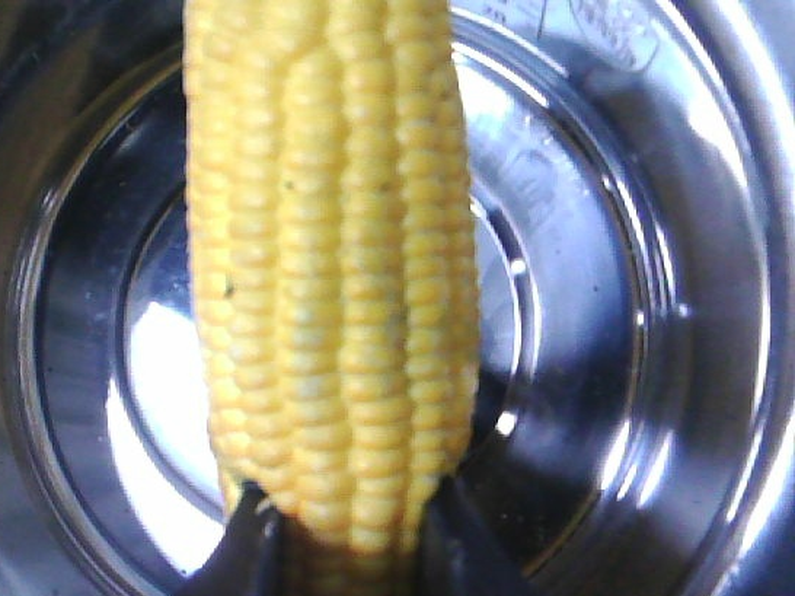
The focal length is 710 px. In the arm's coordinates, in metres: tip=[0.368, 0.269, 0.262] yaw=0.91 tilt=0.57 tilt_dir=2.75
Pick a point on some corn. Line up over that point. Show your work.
Corn: pixel (335, 261)
Spot straight below the gripper: (338, 528)
Gap right in the image ≈ 0.006 m
Gap up in the image ≈ 0.034 m
Image right, in the arm's axes = (cos(yaw), sin(yaw)) = (cos(0.91), sin(0.91)) = (0.614, 0.790)
Image up, in the arm's axes = (-sin(yaw), cos(yaw)) = (-0.790, 0.614)
Move = gap right × image right + gap up × image up = 0.006 × (0.614, 0.790) + 0.034 × (-0.790, 0.614) = (-0.023, 0.026) m
Target = tip + move = (0.368, 0.269) + (-0.023, 0.026) = (0.345, 0.295) m
Distance to move = √((-0.023)² + 0.026²) = 0.035 m
Lined up already (within 0.02 m)? 0.035 ≥ 0.02, so no
